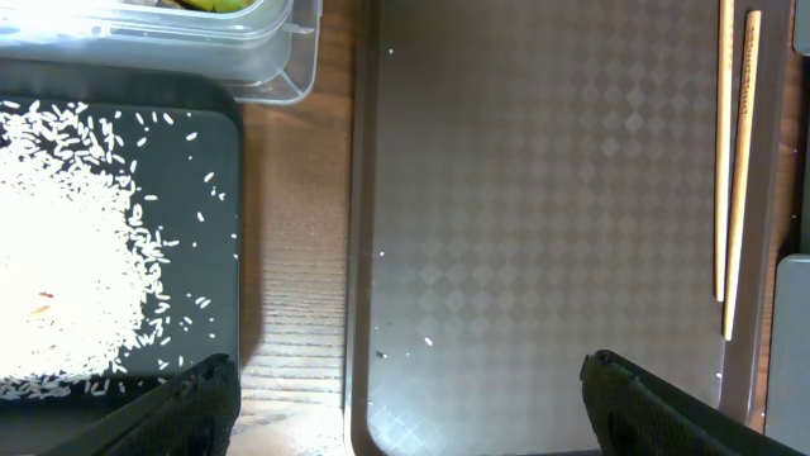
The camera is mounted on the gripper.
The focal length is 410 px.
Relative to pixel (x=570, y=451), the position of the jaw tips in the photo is higher.
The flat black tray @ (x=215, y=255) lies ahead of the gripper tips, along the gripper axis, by 139 millimeters.
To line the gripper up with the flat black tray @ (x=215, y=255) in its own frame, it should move 112 millimeters left and 48 millimeters down.
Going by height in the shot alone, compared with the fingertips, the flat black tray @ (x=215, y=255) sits higher.
